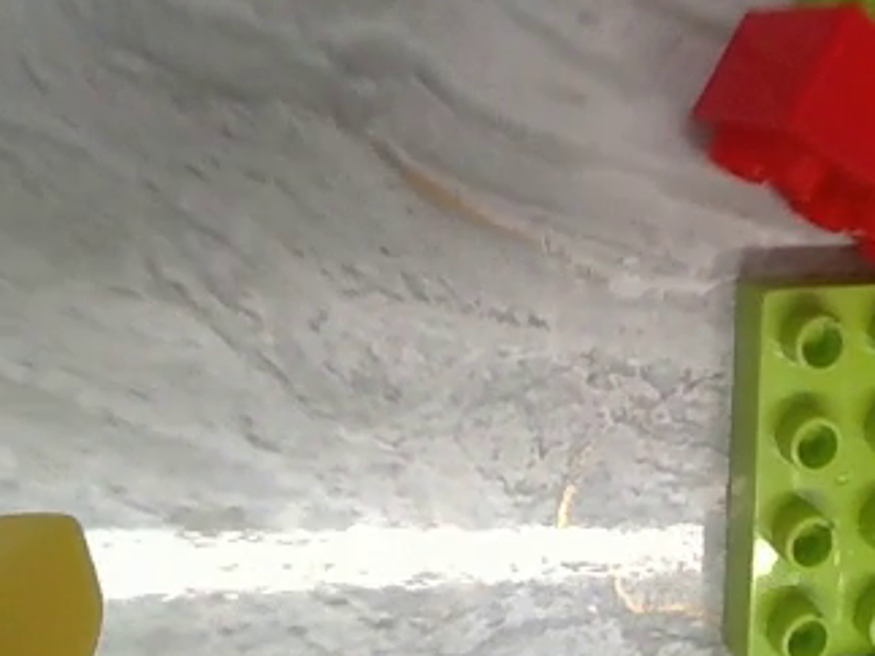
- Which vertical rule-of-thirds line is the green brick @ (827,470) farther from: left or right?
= left
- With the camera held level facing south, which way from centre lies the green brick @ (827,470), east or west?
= west
